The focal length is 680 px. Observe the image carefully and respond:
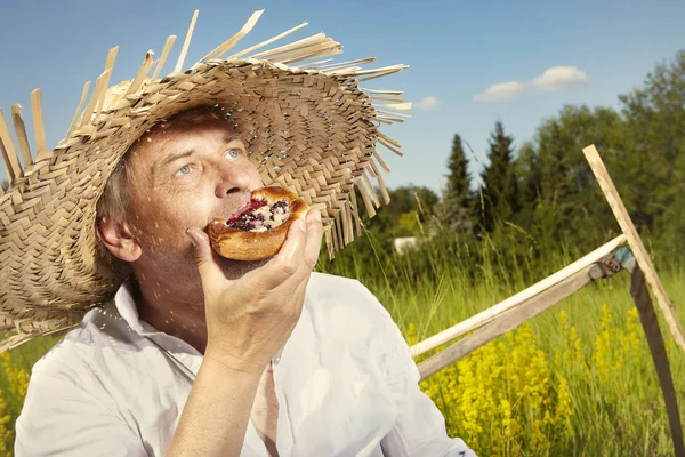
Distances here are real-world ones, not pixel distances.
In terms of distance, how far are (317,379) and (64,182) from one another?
872 mm

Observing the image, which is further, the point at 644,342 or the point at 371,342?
the point at 644,342

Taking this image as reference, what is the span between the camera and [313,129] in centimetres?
203

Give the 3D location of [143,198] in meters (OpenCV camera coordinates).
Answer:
(-0.48, -0.07, 1.65)

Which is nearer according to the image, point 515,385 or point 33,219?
point 33,219

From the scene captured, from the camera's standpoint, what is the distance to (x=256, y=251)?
1.41 meters

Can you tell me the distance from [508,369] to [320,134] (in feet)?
5.21

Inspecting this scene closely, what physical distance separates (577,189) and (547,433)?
163 feet

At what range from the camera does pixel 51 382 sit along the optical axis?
1.64 m

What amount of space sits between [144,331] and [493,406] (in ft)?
5.59

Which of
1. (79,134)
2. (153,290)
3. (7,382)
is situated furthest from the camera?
(7,382)

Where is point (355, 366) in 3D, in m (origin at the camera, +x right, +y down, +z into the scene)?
(0.04, 0.40, 1.98)

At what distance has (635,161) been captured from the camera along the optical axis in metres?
44.0

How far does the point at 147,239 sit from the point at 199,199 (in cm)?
18

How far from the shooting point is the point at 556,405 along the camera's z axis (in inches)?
134

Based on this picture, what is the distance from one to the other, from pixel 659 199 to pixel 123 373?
44.4 m

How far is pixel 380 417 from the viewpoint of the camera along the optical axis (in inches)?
76.6

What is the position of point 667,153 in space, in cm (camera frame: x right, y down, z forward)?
(2038, -469, 4266)

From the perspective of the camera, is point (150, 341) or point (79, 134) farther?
point (150, 341)

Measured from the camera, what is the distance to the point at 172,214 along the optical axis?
5.29ft

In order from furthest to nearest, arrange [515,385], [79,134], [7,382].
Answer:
[7,382] → [515,385] → [79,134]

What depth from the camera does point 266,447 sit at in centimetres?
182

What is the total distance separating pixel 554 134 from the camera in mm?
59156
